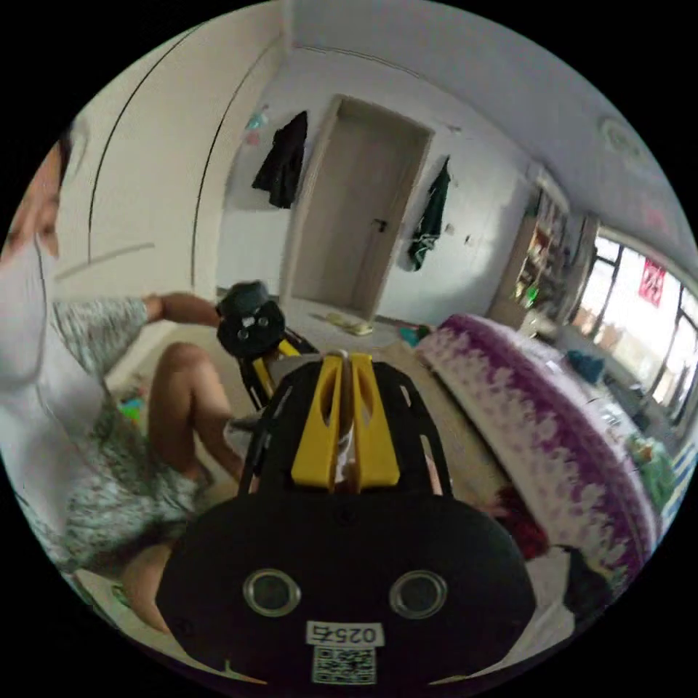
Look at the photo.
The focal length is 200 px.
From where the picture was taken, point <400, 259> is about 197.0 cm away.
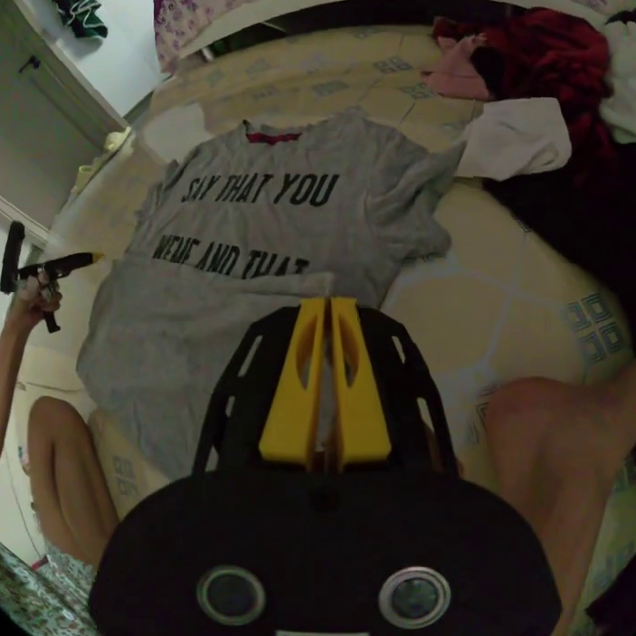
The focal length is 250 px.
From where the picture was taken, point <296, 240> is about 31.8 cm away.
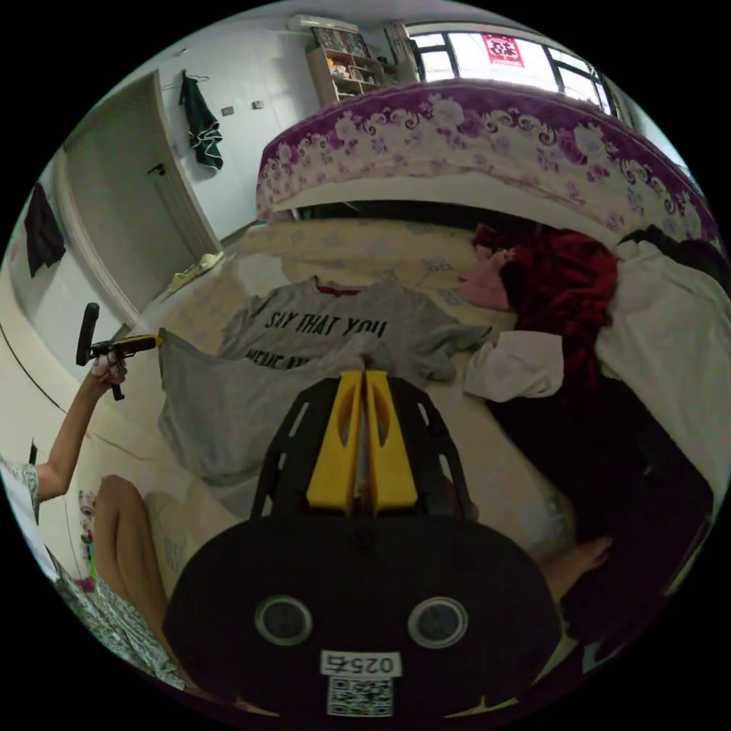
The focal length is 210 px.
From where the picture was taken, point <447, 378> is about 34.6 cm away.
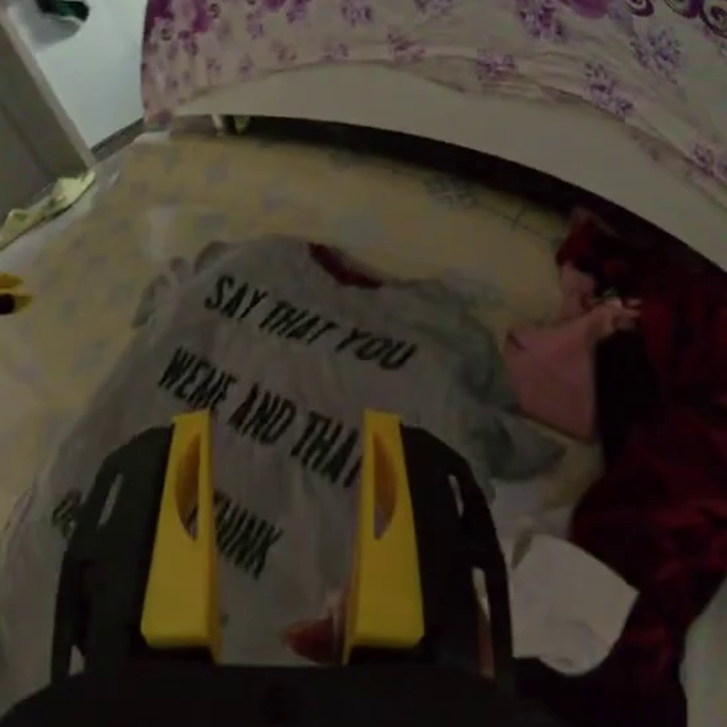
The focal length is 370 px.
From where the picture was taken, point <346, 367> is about 47.6 cm away.
